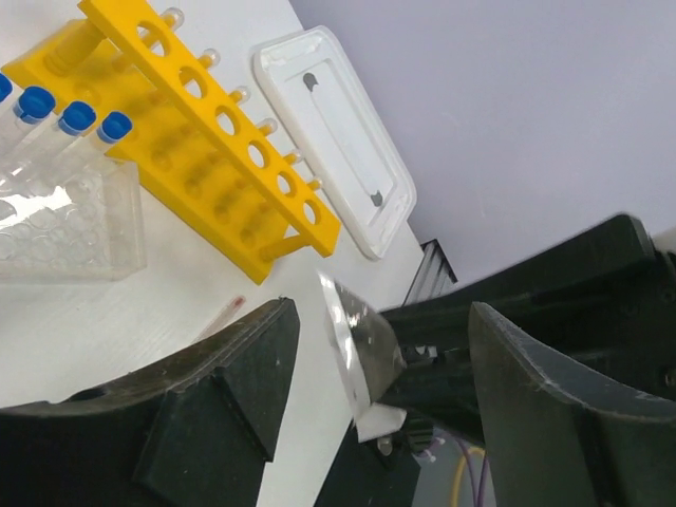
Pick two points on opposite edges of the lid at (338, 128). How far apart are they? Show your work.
Real size ≈ 29.0 cm
Edges: (285, 40), (398, 228)
Size in pixels = sqrt((398 - 285)^2 + (228 - 40)^2) = 219 px
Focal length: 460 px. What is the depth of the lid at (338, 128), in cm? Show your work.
Depth = focal length * real size / size in pixels = 460 * 29.0 / 219 = 60.9 cm
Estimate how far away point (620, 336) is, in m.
0.178
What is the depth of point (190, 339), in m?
0.349
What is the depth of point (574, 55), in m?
0.606
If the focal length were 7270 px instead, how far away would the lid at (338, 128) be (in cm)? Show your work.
Depth = focal length * real size / size in pixels = 7270 * 29.0 / 219 = 962.7 cm
